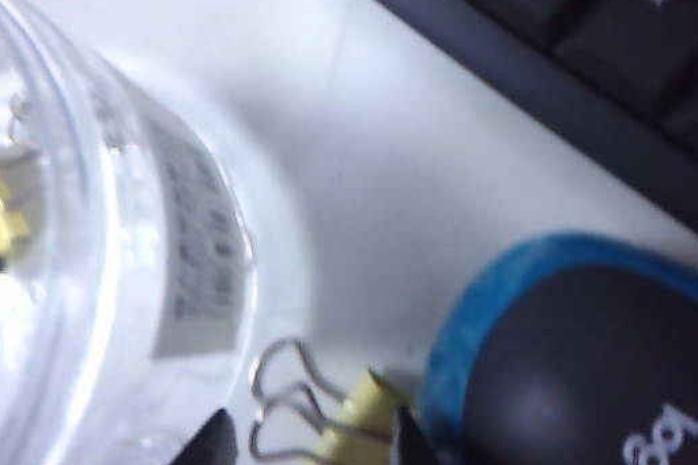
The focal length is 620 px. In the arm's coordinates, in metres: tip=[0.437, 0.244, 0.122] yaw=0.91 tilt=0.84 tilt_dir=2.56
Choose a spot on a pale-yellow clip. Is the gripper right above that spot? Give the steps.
Pale-yellow clip: pixel (347, 449)
Spot straight below the gripper: (347, 401)
Gap right in the picture ≈ 0.000 m
Gap up in the picture ≈ -0.009 m
Picture right, in the arm's axes = (cos(yaw), sin(yaw)) = (cos(0.91), sin(0.91)) = (0.614, 0.790)
Picture up, in the arm's axes = (-sin(yaw), cos(yaw)) = (-0.790, 0.614)
Move = gap right × picture right + gap up × picture up = 0.000 × (0.614, 0.790) + (-0.009) × (-0.790, 0.614) = (0.007, -0.006) m
New position = tip + move = (0.437, 0.244) + (0.007, -0.006) = (0.444, 0.238) m
Distance to move = √(0.007² + (-0.006)²) = 0.009 m
Lined up (within 0.02 m)? 0.009 < 0.02, so yes
